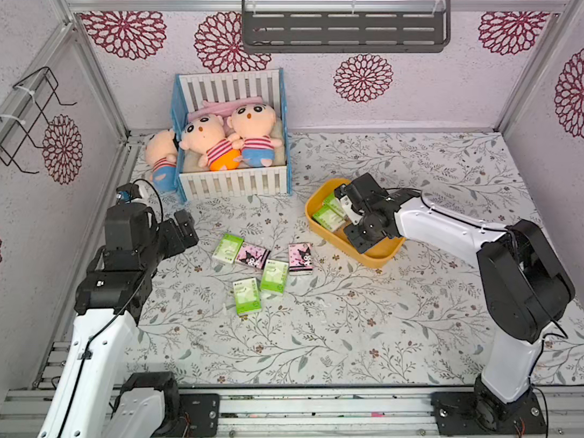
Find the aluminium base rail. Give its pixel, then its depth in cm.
(251, 416), 76.8 cm
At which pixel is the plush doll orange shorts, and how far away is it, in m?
(207, 137), 1.037 m
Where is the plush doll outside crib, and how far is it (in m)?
(160, 146), 1.086 m
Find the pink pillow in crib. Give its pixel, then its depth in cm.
(222, 108), 115.2 cm
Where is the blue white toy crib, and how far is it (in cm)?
(229, 127), 107.0 cm
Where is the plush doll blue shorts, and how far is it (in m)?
(253, 126), 1.049 m
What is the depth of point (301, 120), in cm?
126.7
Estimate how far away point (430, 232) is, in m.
0.619
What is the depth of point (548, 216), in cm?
107.4
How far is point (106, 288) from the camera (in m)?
0.528
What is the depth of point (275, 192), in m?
1.085
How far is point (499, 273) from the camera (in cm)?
49.1
